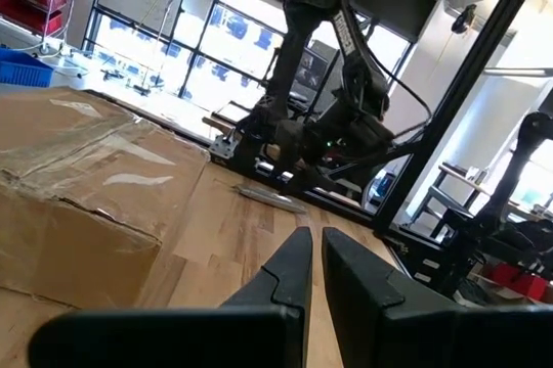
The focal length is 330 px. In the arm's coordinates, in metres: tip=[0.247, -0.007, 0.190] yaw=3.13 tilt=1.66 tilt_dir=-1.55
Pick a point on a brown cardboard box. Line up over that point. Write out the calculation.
Brown cardboard box: at (78, 175)
Going straight down, the gripper lands: below the image
Error right in the image ≈ -0.167 m
Error up in the image ≈ 0.171 m
Image right, in the arm's axes = (cos(yaw), sin(yaw)) = (cos(3.13), sin(3.13)) = (-1.000, 0.012)
Image up, in the arm's axes = (-sin(yaw), cos(yaw)) = (-0.012, -1.000)
Move = error right × image right + error up × image up = -0.167 × (-1.000, 0.012) + 0.171 × (-0.012, -1.000) = (0.165, -0.173) m
New position = tip + move = (0.247, -0.007) + (0.165, -0.173) = (0.412, -0.180) m
Distance to move = √(0.165² + (-0.173)²) = 0.239 m
Lined up before moving (within 0.02 m)? 0.239 ≥ 0.02, so no
